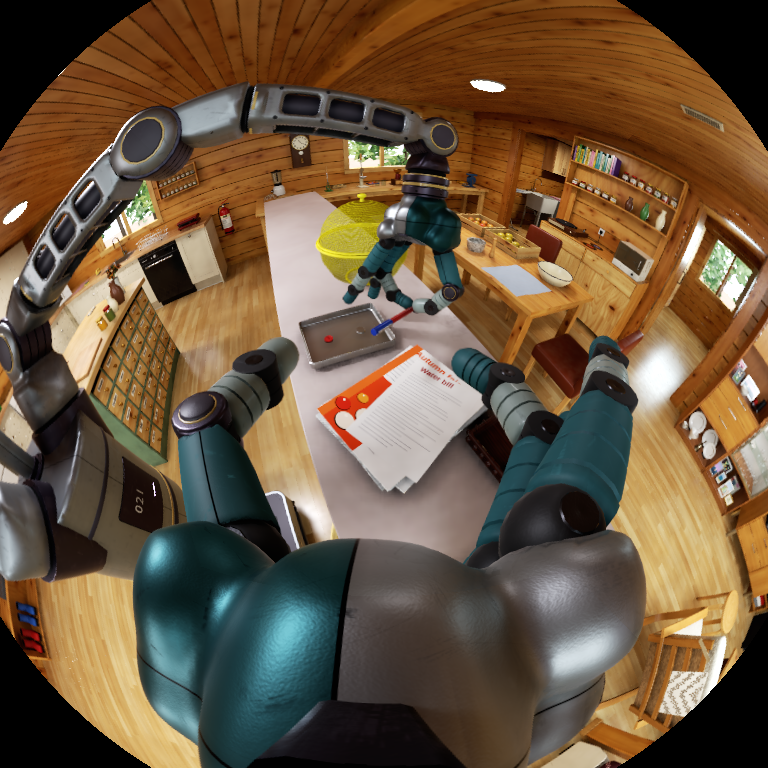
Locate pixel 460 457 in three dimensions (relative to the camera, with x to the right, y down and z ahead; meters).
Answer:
(0.133, 0.128, 0.447)

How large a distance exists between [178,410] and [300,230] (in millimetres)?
1339

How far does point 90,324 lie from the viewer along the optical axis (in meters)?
1.197

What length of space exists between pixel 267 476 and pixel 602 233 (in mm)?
4085

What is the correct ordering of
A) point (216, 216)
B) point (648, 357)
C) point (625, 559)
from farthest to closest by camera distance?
1. point (216, 216)
2. point (648, 357)
3. point (625, 559)

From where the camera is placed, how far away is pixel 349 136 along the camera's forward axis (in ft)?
1.014

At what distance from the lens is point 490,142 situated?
2.838 m

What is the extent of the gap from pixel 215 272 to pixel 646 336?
19.864 feet

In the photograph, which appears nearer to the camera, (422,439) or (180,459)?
(180,459)

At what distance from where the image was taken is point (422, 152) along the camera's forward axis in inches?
13.01

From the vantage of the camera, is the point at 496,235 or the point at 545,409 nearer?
the point at 545,409

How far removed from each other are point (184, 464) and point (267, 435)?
1.785 metres

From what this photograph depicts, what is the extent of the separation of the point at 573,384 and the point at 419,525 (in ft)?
4.923

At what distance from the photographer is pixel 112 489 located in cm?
30.1

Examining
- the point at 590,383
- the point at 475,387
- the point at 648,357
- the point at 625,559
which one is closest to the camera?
the point at 625,559

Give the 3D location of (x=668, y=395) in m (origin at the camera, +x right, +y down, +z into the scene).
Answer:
(3.278, 0.132, 1.870)

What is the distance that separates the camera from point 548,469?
0.065 m

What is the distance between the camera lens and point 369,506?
1.298ft

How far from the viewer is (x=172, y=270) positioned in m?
2.556

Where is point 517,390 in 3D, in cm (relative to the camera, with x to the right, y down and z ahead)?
(8.1, 0.4, 15.1)

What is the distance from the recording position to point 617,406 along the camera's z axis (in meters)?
0.078

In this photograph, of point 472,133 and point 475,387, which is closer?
point 475,387

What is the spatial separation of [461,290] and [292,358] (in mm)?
378
